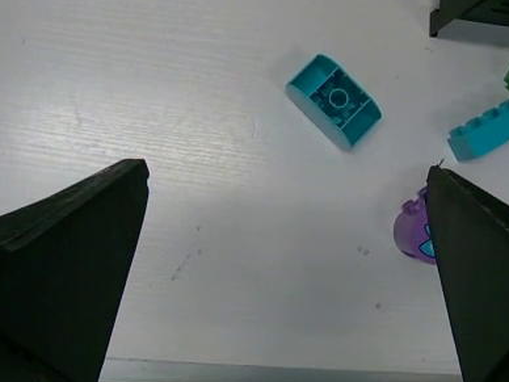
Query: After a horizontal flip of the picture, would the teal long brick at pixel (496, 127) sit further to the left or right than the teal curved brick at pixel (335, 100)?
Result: left
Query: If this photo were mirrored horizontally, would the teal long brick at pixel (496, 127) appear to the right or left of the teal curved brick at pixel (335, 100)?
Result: left
